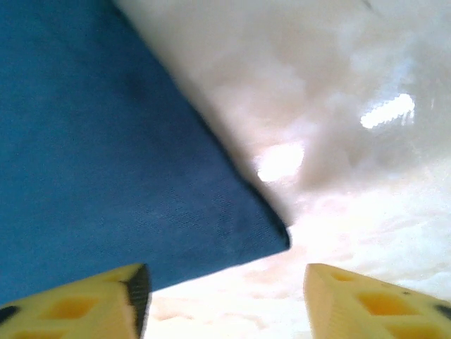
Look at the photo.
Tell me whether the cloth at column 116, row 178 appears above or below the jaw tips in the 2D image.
above
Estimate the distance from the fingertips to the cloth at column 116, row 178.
roughly 0.067 m
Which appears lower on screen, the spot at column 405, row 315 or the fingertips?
the spot at column 405, row 315
